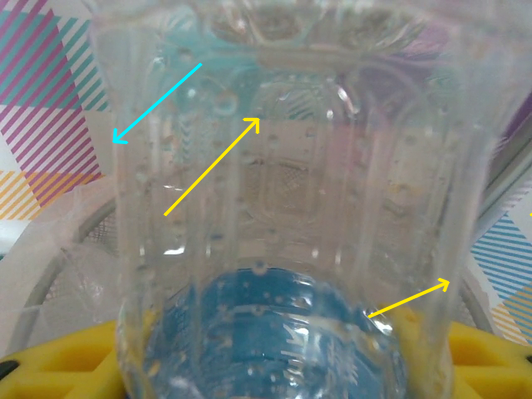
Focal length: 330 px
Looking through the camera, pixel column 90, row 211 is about 207 mm away.
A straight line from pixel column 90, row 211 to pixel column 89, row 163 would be 197 mm long.
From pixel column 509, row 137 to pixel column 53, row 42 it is 513 mm.
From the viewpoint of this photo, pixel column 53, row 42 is 278 mm away.
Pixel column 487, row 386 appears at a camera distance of 57 mm.
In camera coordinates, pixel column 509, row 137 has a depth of 409 mm.
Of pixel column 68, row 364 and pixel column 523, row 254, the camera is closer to pixel column 68, row 364.
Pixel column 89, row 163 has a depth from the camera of 375 mm.
